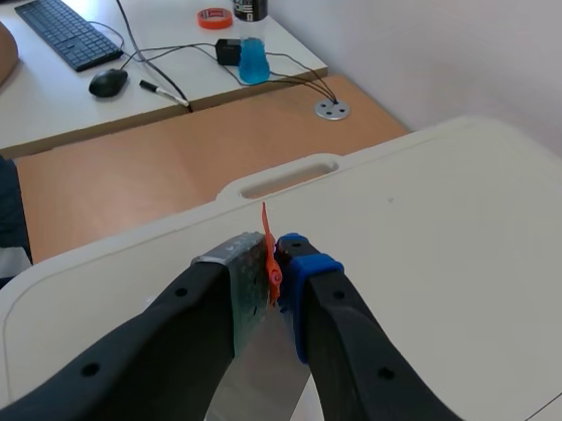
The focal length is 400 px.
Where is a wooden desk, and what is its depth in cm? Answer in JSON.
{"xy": [164, 151], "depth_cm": 74.5}
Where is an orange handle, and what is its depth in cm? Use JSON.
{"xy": [271, 264], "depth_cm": 12.1}
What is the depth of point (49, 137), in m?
0.724
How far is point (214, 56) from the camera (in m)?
0.927
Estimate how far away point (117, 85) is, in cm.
81.3
